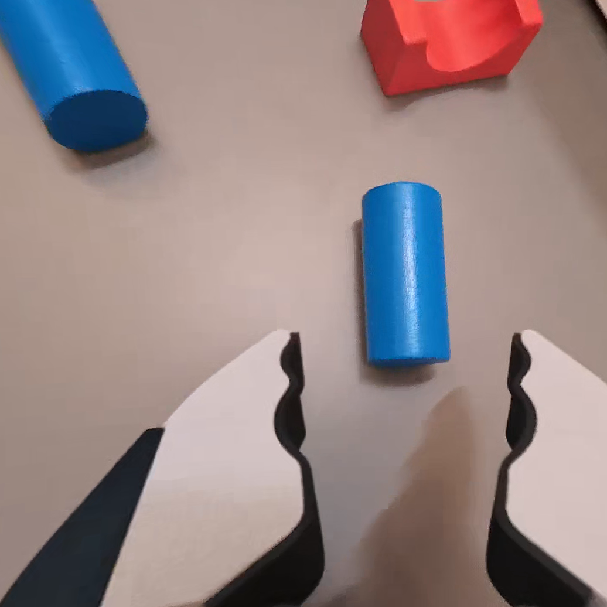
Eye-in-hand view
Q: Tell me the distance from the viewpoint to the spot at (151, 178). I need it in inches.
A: ~7.4 inches.
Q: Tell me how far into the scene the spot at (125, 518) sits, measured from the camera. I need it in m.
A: ~0.077 meters.
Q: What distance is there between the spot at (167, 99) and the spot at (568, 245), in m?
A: ~0.168 meters.
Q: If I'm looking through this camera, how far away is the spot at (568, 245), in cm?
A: ~19.3 centimeters.
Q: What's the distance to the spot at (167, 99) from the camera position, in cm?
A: ~19.5 centimeters.
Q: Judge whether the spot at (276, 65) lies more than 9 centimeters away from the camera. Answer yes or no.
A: Yes.
